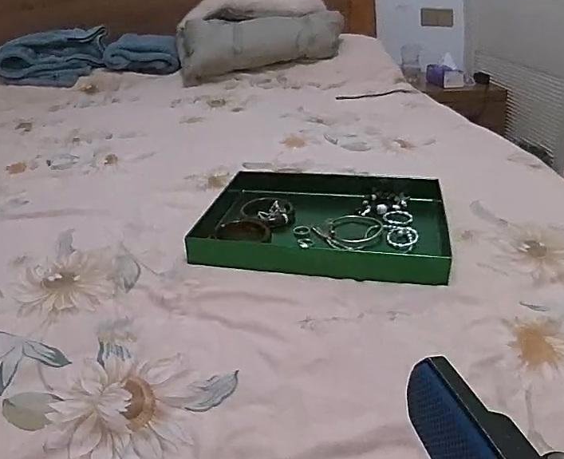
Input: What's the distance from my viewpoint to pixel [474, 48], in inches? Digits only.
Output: 81.4
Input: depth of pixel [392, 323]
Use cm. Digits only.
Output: 46.1
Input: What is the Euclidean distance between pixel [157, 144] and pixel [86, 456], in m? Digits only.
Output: 0.769
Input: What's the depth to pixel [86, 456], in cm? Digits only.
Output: 31.5
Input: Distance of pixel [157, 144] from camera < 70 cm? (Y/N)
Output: N
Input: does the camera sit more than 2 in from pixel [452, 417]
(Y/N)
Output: Y
